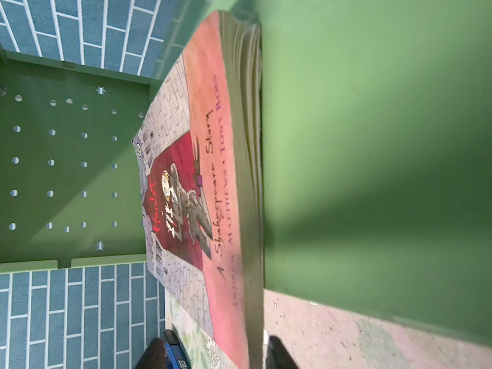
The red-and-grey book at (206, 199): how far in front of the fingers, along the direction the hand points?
5.1cm.

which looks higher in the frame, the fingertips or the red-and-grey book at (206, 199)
The red-and-grey book at (206, 199).

